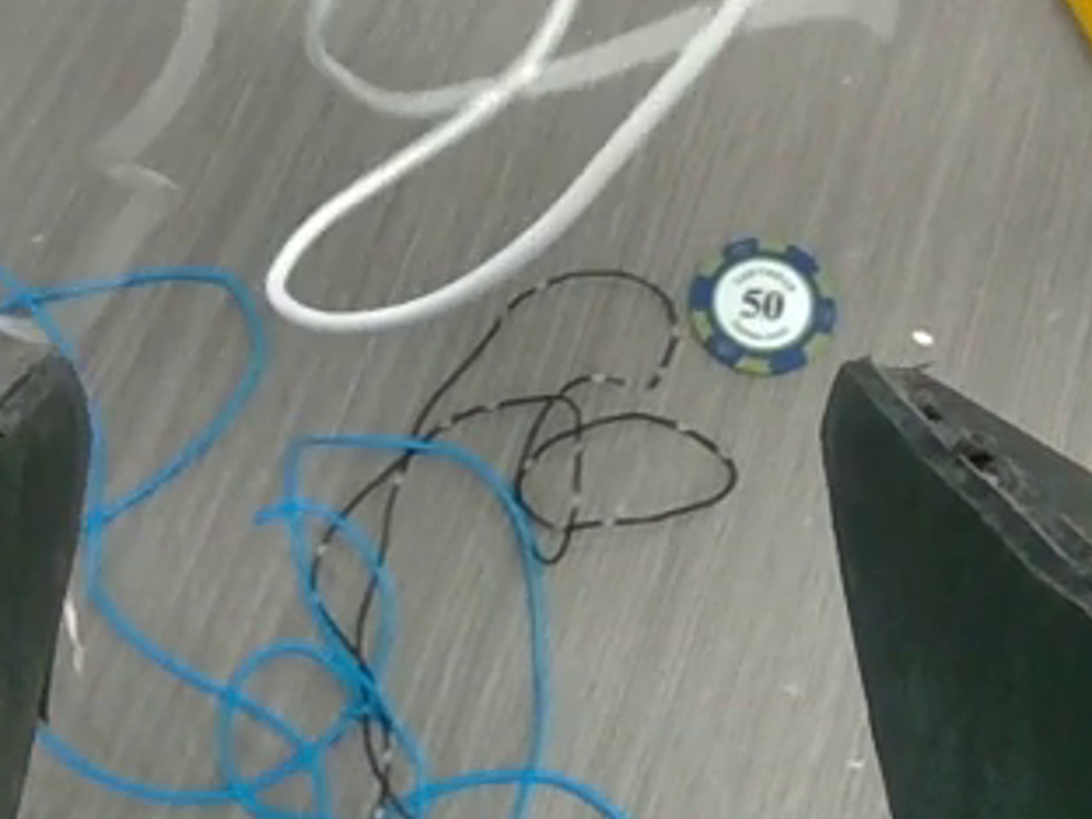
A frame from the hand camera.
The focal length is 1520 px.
One statement says the poker chip at (x=761, y=299) is right of the image centre; another says it is left. Which should be accepted, the second or the first?
=> The first
Left or right: which direction should I push the poker chip at (x=761, y=299) to close its gap with the photo's centre line?
=> Left
